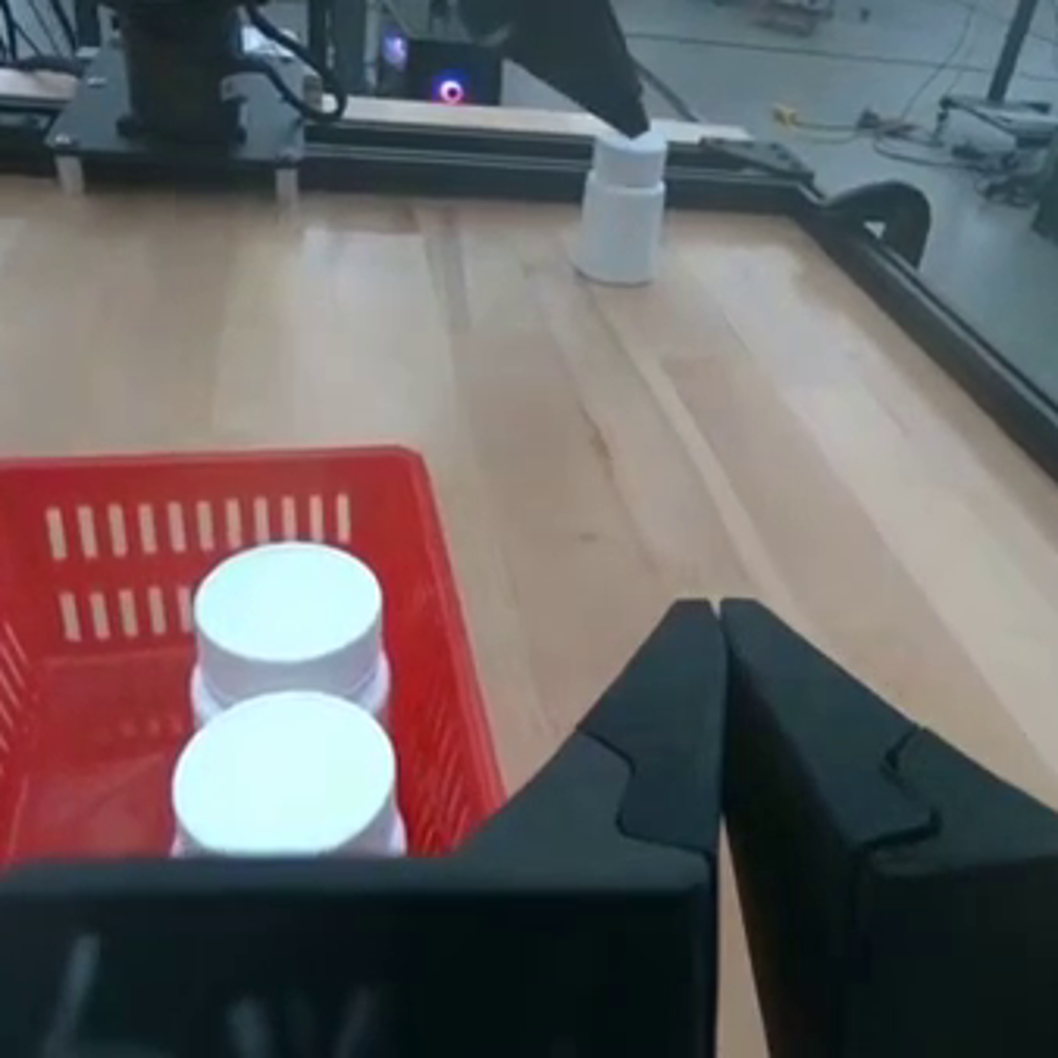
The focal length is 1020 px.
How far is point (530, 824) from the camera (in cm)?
6.2
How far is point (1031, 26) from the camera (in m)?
3.912
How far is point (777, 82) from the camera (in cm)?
385.2
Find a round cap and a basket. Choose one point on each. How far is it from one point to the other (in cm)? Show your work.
Round cap: pixel (289, 765), depth ~ 16.6 cm
Basket: pixel (17, 724), depth ~ 24.4 cm
Gap across the image ~ 9.2 cm
Depth gap = 24.4 - 16.6 = 7.8 cm
Total distance = sqrt(gap across the image**2 + depth gap**2) = sqrt(9.2**2 + 7.8**2) = 12.1 cm
